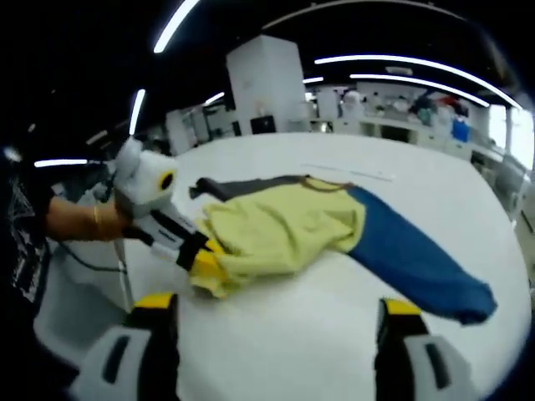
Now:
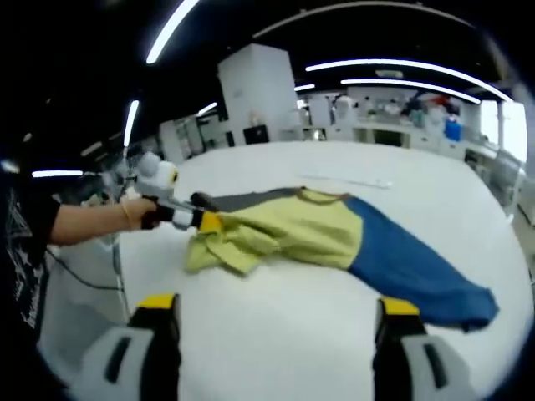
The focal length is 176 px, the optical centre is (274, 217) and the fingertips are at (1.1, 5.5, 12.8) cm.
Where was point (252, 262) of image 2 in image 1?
[256, 246]
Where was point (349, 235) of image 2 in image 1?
[352, 222]
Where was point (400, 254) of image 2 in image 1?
[401, 243]
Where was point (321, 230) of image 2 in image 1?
[324, 216]
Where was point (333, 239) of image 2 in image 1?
[336, 225]
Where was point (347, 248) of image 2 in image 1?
[349, 234]
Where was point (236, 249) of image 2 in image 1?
[239, 233]
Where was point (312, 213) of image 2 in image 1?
[315, 200]
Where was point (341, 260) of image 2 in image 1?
[343, 245]
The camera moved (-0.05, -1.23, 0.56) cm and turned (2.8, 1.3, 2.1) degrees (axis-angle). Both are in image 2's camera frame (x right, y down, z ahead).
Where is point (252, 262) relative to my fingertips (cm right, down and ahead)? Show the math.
Same point in image 1: (256, 246)
Lens distortion: small
With the camera's turn undone = (256, 246) rotated by (-2.8, -1.3, -2.1) degrees = (253, 256)
Shift in y = 256 - 262 = -6 px, too small to triangulate
Depth: about 26.3 cm
Right of the camera: about -3.3 cm
Down from the camera: about 7.0 cm
From the fingertips = (right, down, depth) - fingertips = (-3.3, 7.0, 26.3) - (1.1, 5.5, 12.8) = (-4.4, 1.5, 13.5) cm
Between the fingers? no
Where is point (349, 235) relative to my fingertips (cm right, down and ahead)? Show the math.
Same point in image 1: (352, 222)
Lens distortion: small
With the camera's turn undone = (352, 222) rotated by (-2.8, -1.3, -2.1) degrees = (348, 228)
Shift in y = 228 - 235 = -7 px, too small to triangulate
Depth: about 25.5 cm
Right of the camera: about 11.7 cm
Down from the camera: about 2.8 cm
From the fingertips = (right, down, depth) - fingertips = (11.7, 2.8, 25.5) - (1.1, 5.5, 12.8) = (10.6, -2.7, 12.7) cm
Between the fingers? no
